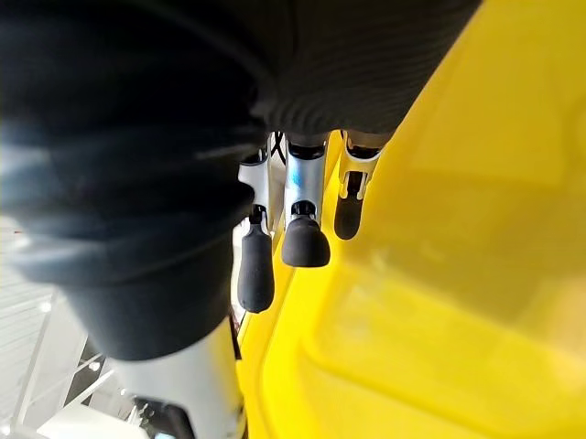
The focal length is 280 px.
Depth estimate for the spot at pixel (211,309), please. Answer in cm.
6.5 centimetres

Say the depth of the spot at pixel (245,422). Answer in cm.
9.2 centimetres

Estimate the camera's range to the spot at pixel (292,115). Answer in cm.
6.3 centimetres

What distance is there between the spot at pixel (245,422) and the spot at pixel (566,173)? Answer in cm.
21.6 centimetres

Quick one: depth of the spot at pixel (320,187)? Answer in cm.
13.3 centimetres

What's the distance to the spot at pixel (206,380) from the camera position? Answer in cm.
7.1 centimetres

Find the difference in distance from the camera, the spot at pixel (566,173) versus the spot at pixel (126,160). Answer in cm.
11.8 centimetres

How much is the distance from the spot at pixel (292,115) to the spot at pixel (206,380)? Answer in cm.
6.9 centimetres

